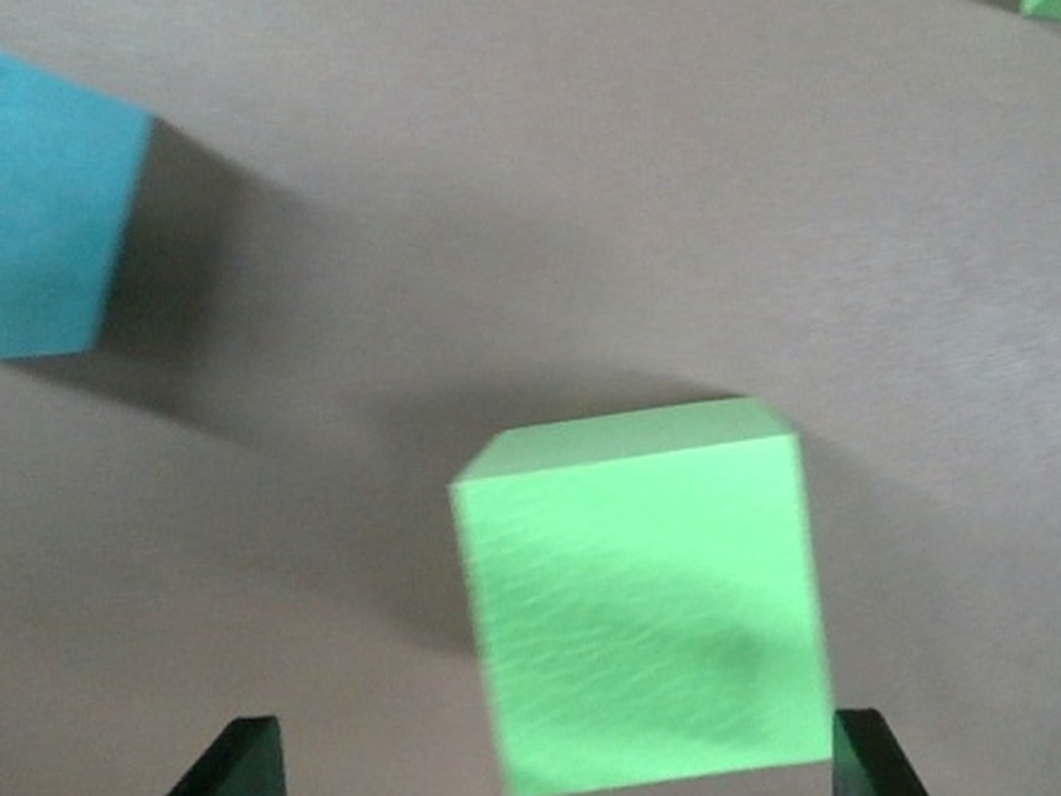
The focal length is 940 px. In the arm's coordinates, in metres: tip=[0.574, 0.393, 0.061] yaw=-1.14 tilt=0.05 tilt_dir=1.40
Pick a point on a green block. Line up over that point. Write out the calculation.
Green block: at (642, 597)
Where the gripper would land: (562, 720)
Offset right in the image ≈ 0.014 m
Offset up in the image ≈ 0.022 m
Image right, in the arm's axes = (cos(yaw), sin(yaw)) = (cos(-1.14), sin(-1.14)) = (0.418, -0.909)
Image up, in the arm's axes = (-sin(yaw), cos(yaw)) = (0.909, 0.418)
Move = offset right × image right + offset up × image up = 0.014 × (0.418, -0.909) + 0.022 × (0.909, 0.418) = (0.026, -0.004) m
Target = tip + move = (0.574, 0.393) + (0.026, -0.004) = (0.600, 0.389) m
Length of the move = √(0.026² + (-0.004)²) = 0.026 m
Lined up before the move (within 0.02 m)? 0.026 ≥ 0.02, so no
